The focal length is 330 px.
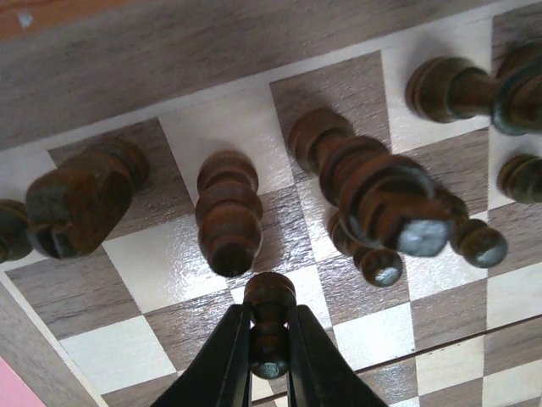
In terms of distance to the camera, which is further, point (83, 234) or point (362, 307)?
point (362, 307)

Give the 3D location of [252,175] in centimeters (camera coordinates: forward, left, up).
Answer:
(8.7, 0.4, 0.8)

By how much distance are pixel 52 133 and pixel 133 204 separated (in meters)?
0.03

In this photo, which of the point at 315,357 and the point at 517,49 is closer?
the point at 315,357

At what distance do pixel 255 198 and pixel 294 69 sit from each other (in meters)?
0.04

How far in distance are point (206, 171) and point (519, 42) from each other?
9.2cm

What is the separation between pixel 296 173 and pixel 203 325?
0.206 feet

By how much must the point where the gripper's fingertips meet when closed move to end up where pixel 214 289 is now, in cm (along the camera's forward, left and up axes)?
(1.5, 1.8, 0.6)

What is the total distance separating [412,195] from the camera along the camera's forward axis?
0.05 meters

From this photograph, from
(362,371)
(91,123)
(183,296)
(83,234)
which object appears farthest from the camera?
(362,371)

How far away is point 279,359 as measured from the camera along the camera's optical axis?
79mm

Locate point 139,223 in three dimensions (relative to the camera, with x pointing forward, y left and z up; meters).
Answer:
(0.098, 0.038, -0.005)

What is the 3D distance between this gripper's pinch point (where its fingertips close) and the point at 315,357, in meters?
0.03

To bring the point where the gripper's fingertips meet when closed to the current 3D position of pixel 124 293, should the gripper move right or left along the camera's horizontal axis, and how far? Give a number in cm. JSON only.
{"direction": "left", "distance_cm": 4.7}

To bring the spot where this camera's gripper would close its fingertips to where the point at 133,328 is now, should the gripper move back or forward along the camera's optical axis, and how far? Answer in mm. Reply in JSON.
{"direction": "forward", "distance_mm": 18}

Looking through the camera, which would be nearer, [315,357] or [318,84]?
[315,357]

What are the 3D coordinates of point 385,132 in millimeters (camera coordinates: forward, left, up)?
(95, -34, 21)

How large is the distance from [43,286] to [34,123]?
2.01 inches

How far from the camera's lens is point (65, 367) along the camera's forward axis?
11.6 cm

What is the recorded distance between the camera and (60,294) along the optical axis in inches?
4.11

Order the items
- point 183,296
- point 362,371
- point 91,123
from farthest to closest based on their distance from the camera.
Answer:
point 362,371 > point 183,296 > point 91,123

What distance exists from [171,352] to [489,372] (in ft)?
0.46

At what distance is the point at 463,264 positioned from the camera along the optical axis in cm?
11.9

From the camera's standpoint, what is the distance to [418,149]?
0.10 metres

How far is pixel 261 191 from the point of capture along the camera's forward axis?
9.7 cm

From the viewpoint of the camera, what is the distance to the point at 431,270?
0.388 feet

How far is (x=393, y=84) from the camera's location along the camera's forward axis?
0.09 metres
